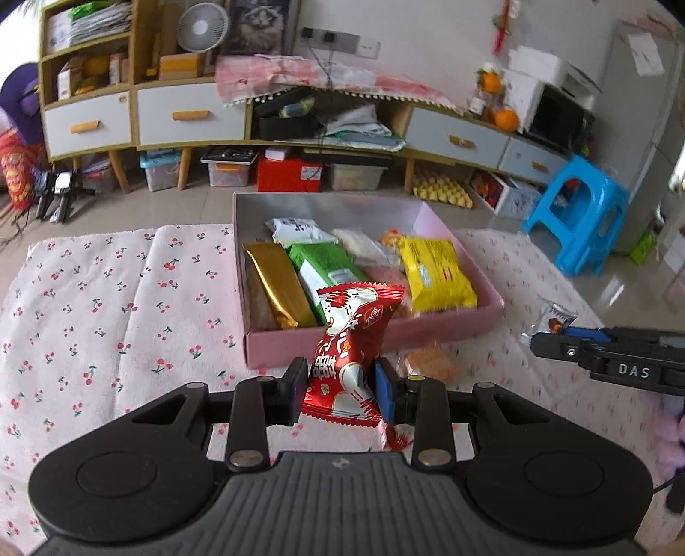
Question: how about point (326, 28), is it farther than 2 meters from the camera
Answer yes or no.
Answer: no

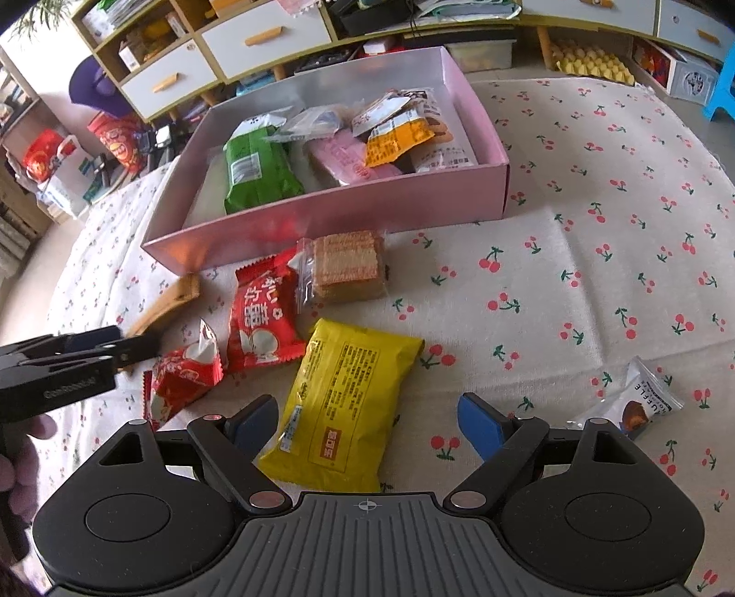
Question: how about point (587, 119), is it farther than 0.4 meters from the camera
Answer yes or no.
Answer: no

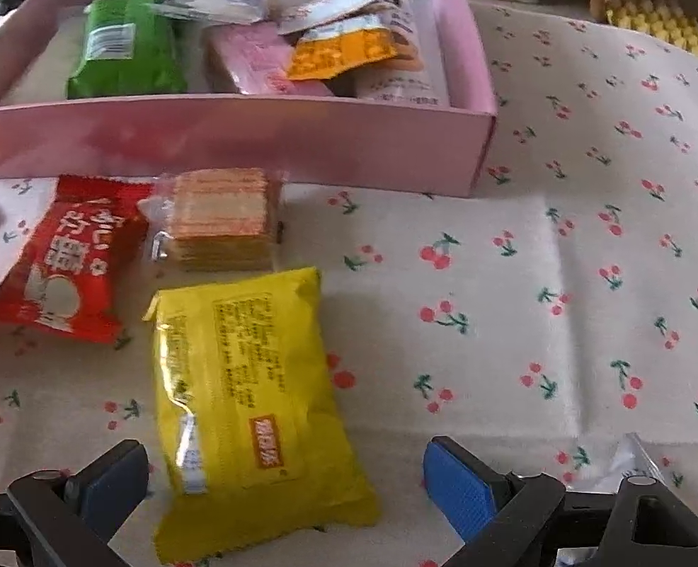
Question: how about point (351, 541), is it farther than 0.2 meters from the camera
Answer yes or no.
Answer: no

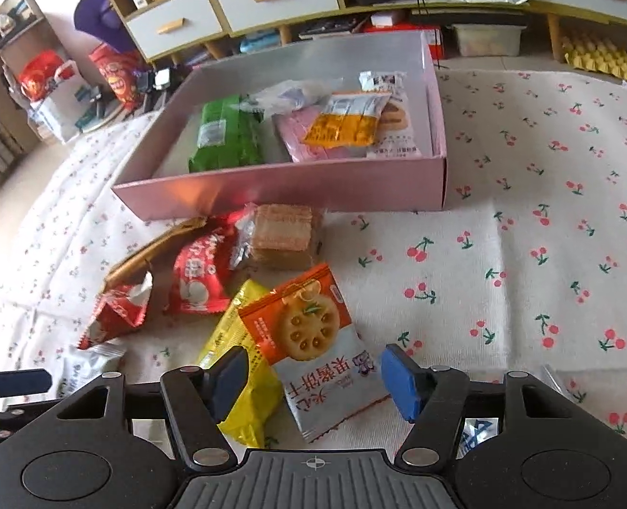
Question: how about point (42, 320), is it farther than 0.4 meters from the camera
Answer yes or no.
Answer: no

